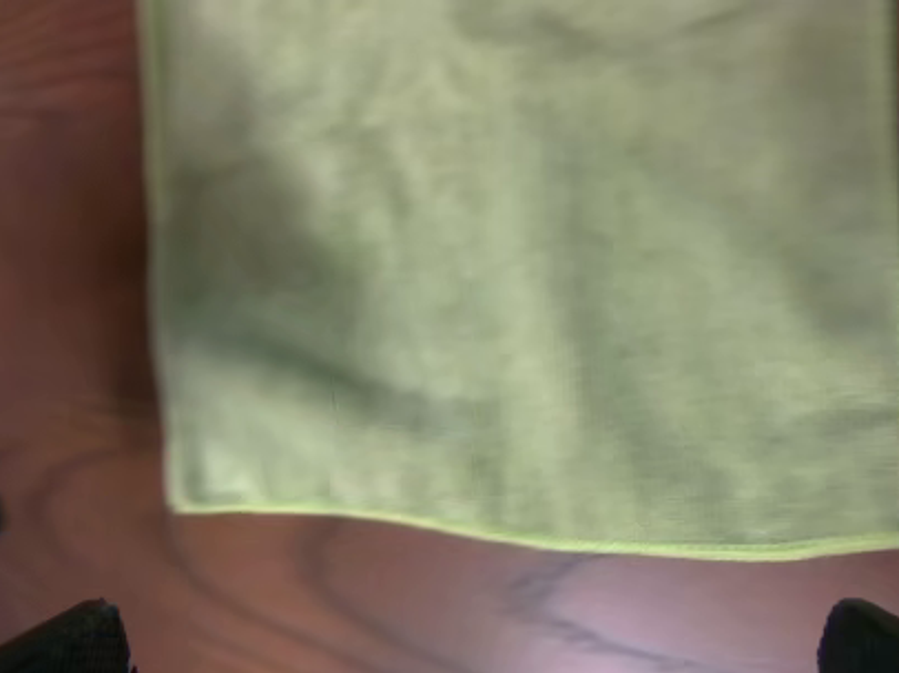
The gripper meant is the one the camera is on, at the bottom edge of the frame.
In the end effector frame, the vertical misalignment between the approach axis and the cloth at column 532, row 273 is 1.1 centimeters up.
The distance from the camera to the cloth is 23.2 centimeters.
The cloth lies to the gripper's right.
